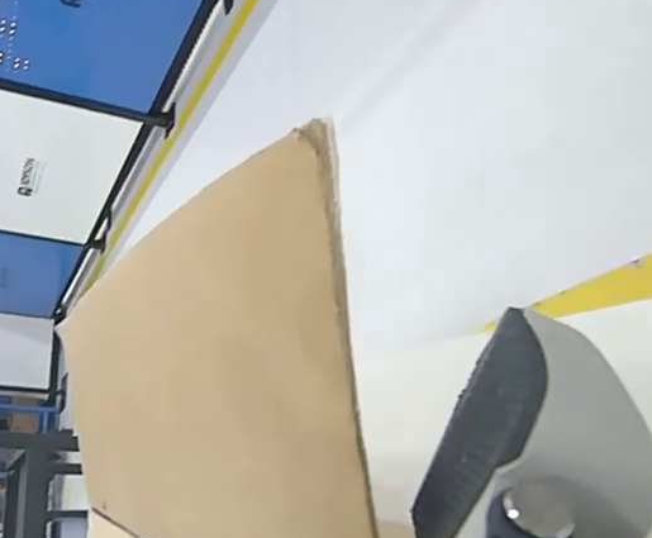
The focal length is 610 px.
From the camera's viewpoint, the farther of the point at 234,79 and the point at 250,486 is the point at 234,79.
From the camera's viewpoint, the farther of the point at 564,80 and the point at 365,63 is the point at 365,63.
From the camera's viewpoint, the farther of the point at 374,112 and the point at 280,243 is the point at 374,112.
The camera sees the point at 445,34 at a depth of 5 feet.
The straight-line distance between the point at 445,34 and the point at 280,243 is 4 feet.
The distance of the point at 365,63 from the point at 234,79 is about 3 feet.
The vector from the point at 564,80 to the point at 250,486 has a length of 4 feet.
